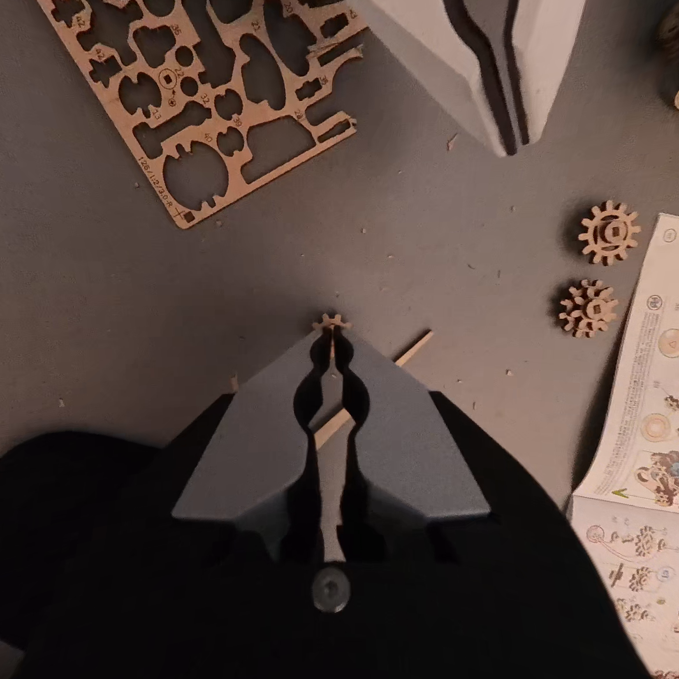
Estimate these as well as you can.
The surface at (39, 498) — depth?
16.0 centimeters
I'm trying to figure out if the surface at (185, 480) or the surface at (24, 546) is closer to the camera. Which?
the surface at (185, 480)
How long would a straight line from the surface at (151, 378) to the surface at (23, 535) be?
10.0 centimeters
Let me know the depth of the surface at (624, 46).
16.5 centimeters
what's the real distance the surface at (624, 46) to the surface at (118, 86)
23.3 centimeters
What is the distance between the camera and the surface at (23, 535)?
16.1 centimeters
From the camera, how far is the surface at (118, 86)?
15.4 centimeters
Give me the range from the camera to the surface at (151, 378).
17.6 centimeters
